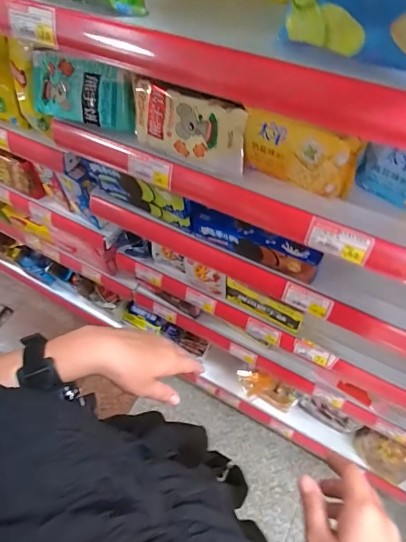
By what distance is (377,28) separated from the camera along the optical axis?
0.775 ft

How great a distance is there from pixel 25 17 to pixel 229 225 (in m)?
0.372

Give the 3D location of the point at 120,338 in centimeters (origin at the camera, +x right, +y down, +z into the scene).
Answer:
(-8.7, 7.0, 41.1)

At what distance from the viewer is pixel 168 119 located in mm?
463

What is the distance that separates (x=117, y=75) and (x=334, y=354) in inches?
23.81

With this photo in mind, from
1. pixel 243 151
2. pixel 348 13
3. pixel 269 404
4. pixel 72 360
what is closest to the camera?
pixel 348 13

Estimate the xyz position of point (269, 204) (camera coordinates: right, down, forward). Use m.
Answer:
(0.085, -0.086, 0.462)

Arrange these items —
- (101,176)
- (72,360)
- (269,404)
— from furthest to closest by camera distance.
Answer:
(269,404) > (101,176) > (72,360)

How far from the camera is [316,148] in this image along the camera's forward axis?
400mm

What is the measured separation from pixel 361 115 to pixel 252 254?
327 mm

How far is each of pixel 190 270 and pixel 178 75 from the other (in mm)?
457

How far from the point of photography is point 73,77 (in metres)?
0.504

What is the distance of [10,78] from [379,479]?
126.9 cm

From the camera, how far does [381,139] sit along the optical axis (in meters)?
0.302

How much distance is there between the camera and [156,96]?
455mm

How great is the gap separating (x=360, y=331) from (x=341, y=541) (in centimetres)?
34.6

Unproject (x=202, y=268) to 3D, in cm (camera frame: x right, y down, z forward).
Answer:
(0.0, -0.9, 75.6)

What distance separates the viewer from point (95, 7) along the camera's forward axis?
1.230 feet

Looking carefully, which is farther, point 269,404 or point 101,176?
point 269,404

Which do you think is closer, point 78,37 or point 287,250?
point 78,37

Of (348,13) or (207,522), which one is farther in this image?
(207,522)

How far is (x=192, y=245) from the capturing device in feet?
2.154

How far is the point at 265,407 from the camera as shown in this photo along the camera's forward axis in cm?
115.3
